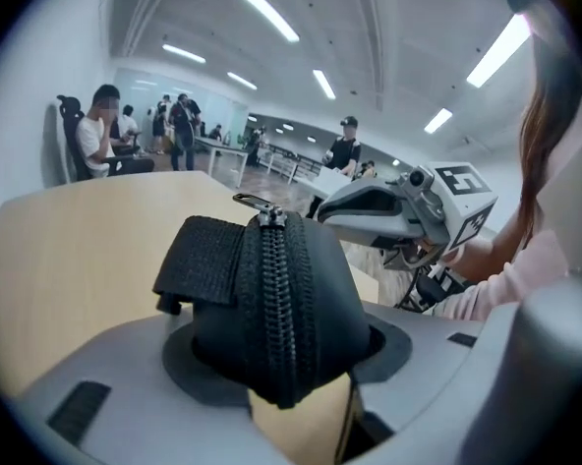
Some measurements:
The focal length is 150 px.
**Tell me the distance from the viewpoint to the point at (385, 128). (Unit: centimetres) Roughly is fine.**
324 centimetres.

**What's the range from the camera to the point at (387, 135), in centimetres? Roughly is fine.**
332 centimetres.

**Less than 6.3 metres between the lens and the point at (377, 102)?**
Yes.

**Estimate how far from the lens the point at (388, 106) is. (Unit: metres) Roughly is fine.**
2.77 metres.

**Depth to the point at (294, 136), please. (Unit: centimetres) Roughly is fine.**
430 centimetres.

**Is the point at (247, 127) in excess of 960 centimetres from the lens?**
No.

